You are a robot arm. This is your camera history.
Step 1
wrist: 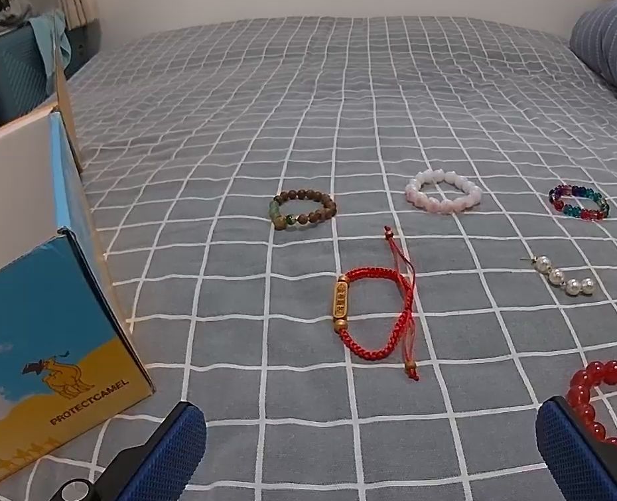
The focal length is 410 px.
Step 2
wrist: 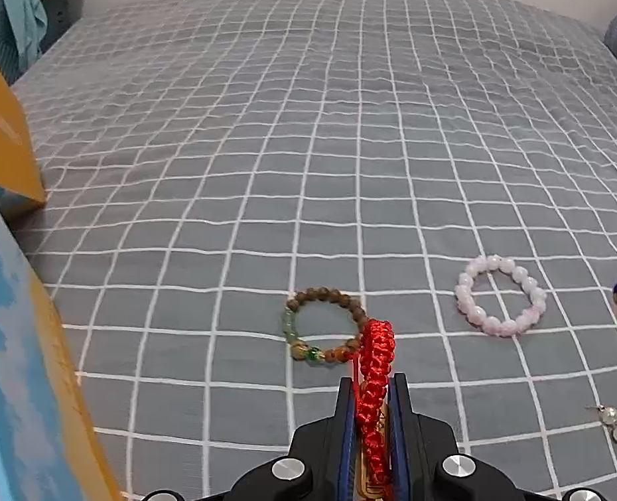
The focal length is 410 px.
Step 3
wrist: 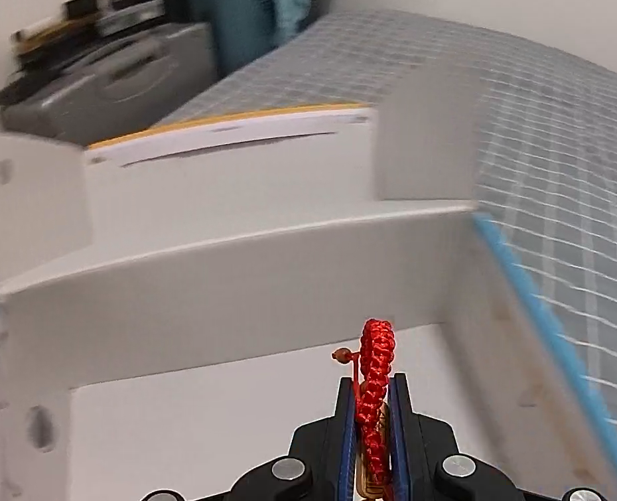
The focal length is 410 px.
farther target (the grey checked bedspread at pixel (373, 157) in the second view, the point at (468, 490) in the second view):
the grey checked bedspread at pixel (373, 157) in the second view
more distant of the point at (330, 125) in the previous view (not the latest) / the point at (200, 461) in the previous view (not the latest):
the point at (330, 125) in the previous view (not the latest)
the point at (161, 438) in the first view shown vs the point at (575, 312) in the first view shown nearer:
the point at (161, 438) in the first view shown
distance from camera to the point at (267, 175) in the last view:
17.7in
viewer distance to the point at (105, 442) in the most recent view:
10.2in
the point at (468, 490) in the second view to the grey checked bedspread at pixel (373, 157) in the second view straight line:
14.9in
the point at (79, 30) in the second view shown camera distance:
33.7in
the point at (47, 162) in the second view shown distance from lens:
17.9in
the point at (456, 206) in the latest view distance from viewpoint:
9.7in
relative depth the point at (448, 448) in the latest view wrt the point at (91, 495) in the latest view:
-5.9in
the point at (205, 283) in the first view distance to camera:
11.1in
